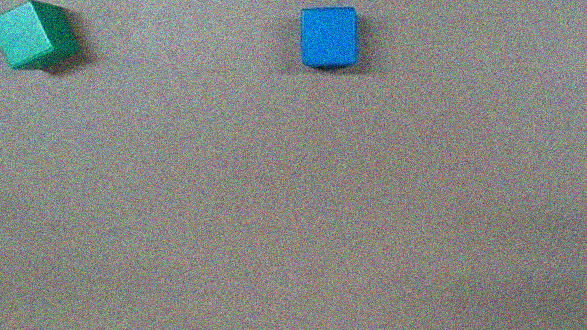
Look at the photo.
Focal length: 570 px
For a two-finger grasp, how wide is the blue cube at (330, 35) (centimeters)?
5.2
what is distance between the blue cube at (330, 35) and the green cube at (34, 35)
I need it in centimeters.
27.6
